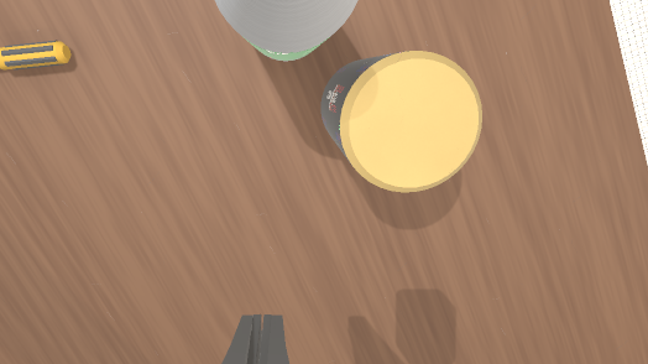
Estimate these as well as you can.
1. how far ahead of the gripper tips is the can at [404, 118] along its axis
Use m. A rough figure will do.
0.09 m.
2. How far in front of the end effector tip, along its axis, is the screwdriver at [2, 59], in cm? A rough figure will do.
18 cm.
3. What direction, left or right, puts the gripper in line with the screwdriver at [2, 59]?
Left.
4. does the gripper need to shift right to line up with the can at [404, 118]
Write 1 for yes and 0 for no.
1
